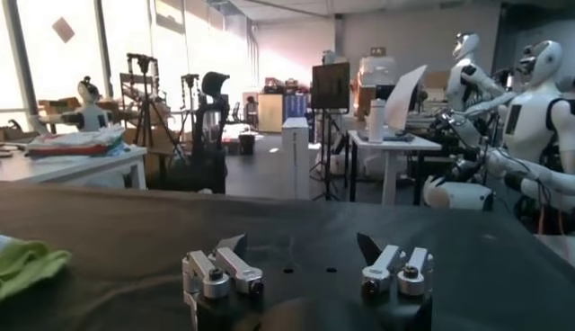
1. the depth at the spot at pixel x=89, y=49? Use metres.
4.486 m.
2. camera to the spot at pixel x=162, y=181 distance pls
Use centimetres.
198.2 cm.
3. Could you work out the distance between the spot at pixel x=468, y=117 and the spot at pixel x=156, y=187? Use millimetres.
2443 mm.
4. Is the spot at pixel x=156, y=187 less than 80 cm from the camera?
No.
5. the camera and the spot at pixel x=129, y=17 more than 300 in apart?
No.
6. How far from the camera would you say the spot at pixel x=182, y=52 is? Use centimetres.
683.2 cm.
